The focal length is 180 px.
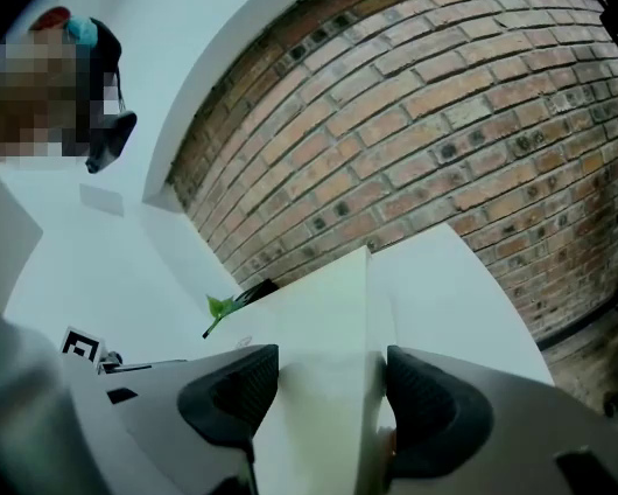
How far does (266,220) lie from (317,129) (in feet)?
1.04

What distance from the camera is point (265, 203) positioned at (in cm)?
55.3

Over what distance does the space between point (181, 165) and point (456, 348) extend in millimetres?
984

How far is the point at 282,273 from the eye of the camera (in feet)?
2.13

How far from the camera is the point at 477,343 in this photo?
0.12 meters

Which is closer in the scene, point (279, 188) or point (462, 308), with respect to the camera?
point (462, 308)

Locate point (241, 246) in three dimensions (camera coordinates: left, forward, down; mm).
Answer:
(265, 676, -4)

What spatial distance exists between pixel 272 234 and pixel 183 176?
497mm

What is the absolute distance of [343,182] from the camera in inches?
17.09

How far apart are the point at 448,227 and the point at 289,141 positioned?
1.502 ft

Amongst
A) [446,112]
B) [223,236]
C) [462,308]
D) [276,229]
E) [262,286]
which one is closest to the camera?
[462,308]

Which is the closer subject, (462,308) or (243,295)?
(462,308)

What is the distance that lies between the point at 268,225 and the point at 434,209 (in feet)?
1.61

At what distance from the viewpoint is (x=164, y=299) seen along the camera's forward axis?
576 millimetres

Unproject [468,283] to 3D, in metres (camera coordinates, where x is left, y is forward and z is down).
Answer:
(-0.228, 0.191, 0.049)

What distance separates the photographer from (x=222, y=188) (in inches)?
23.63

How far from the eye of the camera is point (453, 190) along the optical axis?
0.33 m

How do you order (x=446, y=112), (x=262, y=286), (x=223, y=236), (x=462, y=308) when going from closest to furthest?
(x=462, y=308)
(x=446, y=112)
(x=262, y=286)
(x=223, y=236)

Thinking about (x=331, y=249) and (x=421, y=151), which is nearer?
(x=421, y=151)

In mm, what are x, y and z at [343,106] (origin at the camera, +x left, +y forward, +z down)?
(-75, 357, -340)

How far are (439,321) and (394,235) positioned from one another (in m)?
0.29

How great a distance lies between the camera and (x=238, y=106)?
45.1cm

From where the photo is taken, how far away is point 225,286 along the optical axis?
2.487ft
